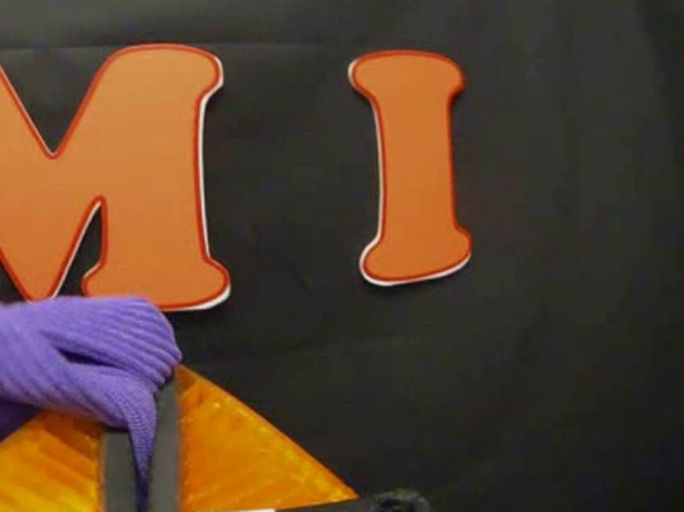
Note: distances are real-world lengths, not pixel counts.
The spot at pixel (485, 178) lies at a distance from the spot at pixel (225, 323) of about 41 cm.
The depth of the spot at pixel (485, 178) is 74 cm.
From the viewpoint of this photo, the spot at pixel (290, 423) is 64 cm away.
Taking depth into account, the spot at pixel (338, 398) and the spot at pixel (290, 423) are 7 cm apart.
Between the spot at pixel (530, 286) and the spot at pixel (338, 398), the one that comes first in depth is the spot at pixel (338, 398).
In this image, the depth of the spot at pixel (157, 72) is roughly 53 cm.
